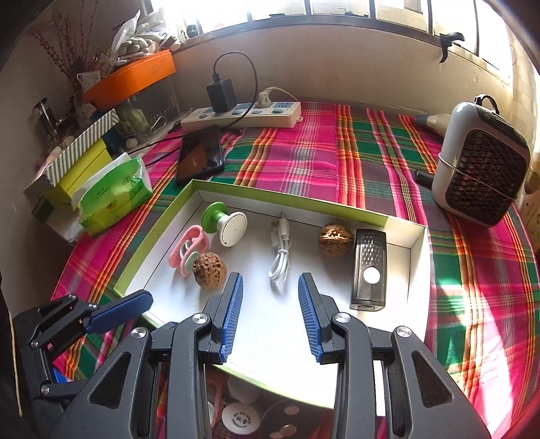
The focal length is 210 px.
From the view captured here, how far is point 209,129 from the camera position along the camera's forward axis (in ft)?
1.181

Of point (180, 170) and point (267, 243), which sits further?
point (180, 170)

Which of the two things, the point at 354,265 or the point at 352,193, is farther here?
the point at 352,193

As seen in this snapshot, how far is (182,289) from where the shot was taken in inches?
6.96

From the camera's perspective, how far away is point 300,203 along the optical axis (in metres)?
0.182

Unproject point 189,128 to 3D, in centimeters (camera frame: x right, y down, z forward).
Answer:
(-17.5, -21.6, 39.7)

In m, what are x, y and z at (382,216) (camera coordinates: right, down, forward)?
(0.094, -0.008, 0.154)

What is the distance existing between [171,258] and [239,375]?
0.125 m

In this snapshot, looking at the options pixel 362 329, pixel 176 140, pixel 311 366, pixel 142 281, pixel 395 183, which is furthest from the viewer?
pixel 176 140

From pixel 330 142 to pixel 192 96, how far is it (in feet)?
1.442

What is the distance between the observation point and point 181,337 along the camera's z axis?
0.218ft

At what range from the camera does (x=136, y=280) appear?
0.168m

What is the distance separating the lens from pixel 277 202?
19.3 centimetres

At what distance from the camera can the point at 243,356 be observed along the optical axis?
0.136m

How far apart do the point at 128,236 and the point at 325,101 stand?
470mm

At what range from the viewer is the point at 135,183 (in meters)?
0.241

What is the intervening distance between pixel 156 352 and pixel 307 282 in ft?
0.268

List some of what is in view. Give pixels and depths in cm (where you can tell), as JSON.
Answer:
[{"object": "small heater", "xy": [483, 176]}, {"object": "remote", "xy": [370, 268], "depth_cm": 14.1}]
